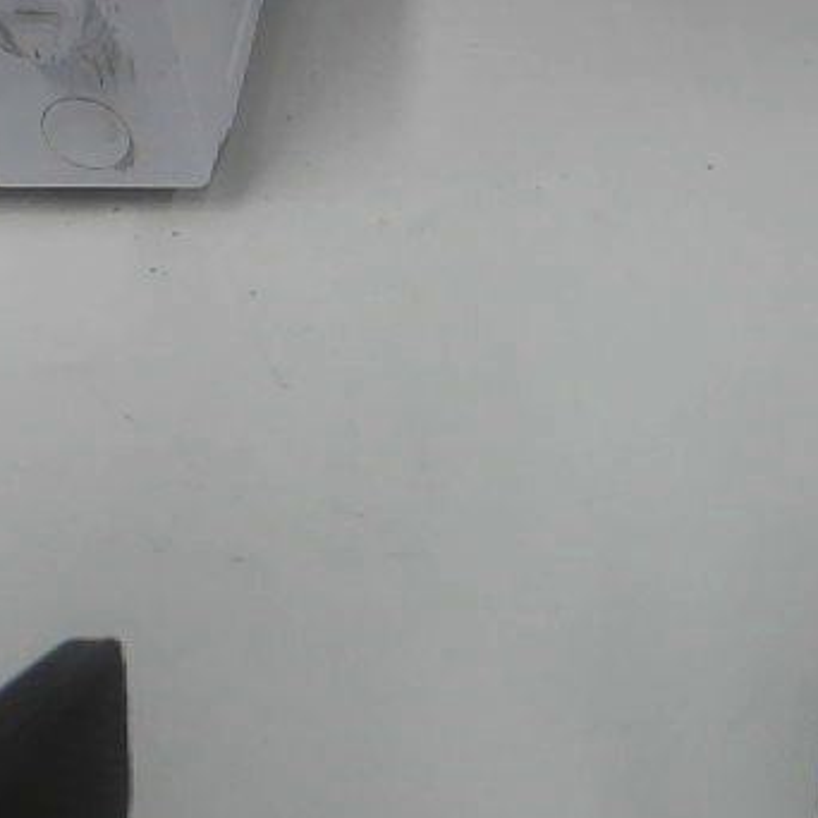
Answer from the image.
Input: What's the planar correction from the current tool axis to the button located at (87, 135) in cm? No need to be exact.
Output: 15 cm left, 0 cm up
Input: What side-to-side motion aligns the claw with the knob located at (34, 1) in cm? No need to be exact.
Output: 15 cm left
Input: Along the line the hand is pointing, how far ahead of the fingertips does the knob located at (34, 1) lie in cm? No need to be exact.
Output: about 36 cm
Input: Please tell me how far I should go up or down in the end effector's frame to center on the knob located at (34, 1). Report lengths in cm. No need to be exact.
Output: 6 cm up
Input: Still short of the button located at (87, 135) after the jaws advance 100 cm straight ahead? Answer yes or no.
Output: no
